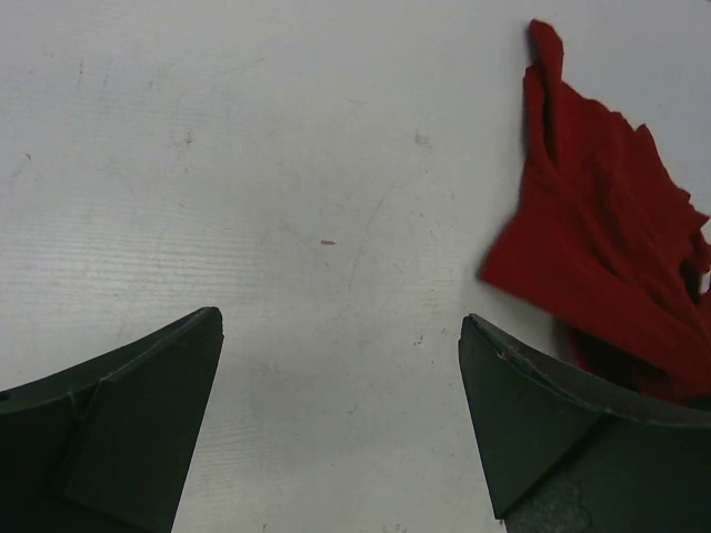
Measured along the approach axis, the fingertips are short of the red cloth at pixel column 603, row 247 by 22 cm.
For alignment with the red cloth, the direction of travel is right.
